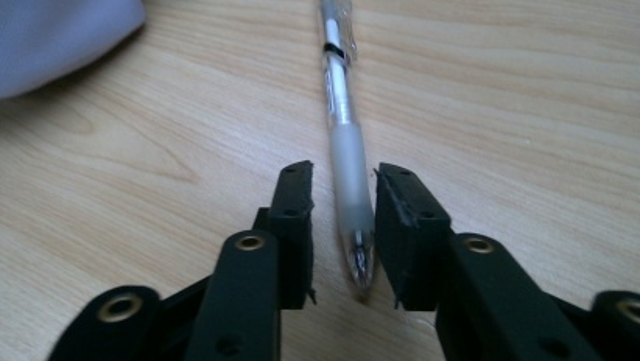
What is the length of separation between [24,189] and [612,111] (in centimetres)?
22.8

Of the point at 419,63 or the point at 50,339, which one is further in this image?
the point at 419,63

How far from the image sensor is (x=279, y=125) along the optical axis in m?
0.13

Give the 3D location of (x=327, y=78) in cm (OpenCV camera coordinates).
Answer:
(0.3, -4.2, 13.8)

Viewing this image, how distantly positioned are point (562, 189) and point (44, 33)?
0.19 m

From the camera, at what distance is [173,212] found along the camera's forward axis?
11.6cm

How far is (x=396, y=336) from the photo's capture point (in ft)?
0.32

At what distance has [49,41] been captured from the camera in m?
0.12

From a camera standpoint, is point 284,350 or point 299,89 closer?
point 284,350

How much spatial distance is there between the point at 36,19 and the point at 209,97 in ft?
0.20

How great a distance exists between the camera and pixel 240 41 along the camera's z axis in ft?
0.51

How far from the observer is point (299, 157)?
0.414 ft

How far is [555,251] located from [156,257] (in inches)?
5.13

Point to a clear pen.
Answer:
(344, 126)

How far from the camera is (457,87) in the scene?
142 millimetres

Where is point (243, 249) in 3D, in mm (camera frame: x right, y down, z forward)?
(-15, 14, 67)

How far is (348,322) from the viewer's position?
0.329 feet

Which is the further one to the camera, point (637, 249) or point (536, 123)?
point (536, 123)
